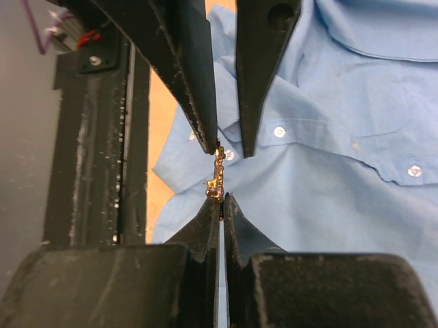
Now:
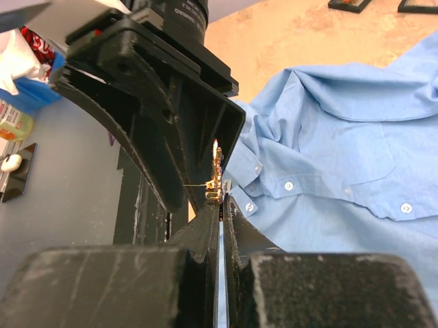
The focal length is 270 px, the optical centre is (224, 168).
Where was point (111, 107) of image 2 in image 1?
moved
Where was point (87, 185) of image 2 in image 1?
[11, 108]
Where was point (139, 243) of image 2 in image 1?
[84, 188]
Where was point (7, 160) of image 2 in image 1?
out of view
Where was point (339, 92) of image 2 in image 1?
[354, 15]
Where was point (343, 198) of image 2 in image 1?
[350, 155]
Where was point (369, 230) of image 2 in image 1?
[373, 195]
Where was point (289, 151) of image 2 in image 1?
[289, 87]
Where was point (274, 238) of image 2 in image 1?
[255, 194]
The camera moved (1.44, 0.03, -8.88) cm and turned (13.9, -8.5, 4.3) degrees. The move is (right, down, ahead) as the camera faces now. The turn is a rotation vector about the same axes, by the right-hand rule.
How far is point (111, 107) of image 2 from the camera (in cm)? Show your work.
In image 1: it moved, so can't triangulate
Depth: about 17.2 cm
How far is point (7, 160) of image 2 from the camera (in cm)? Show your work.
In image 1: out of view, so can't triangulate
Depth: about 69.7 cm
